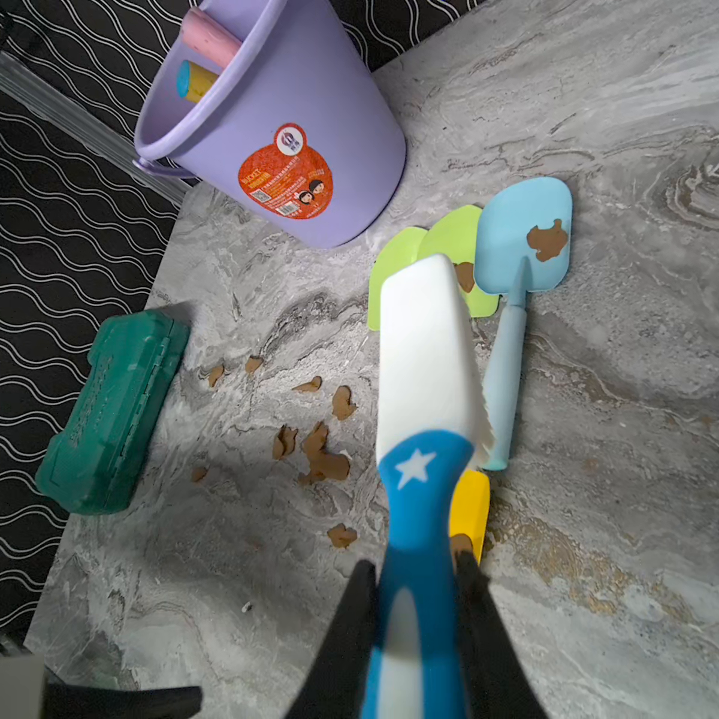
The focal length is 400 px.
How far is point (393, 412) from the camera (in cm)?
12.8
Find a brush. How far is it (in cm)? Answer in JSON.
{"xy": [434, 432], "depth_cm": 11.6}
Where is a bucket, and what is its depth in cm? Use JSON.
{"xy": [290, 136], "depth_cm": 31.9}
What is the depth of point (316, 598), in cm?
30.4
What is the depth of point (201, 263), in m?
0.63
